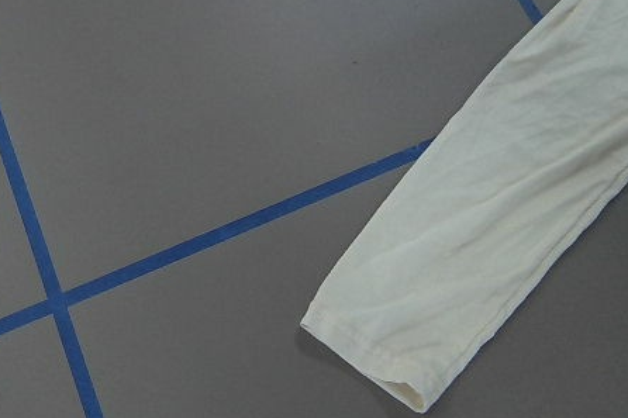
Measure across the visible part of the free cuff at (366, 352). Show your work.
Physical size: about 9.1 cm
Edge pixels: (308, 310), (434, 401)
Size in pixels = sqrt((434 - 308)^2 + (401 - 310)^2) = 155 px
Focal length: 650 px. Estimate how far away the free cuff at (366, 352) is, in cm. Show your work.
Distance = focal length * physical size / size in pixels = 650 * 9.1 / 155 = 38.2 cm
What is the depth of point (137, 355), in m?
0.416
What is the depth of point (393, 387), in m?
0.402
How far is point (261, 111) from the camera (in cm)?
47.1
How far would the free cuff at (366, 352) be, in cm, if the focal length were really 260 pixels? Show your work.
Distance = focal length * physical size / size in pixels = 260 * 9.1 / 155 = 15.3 cm
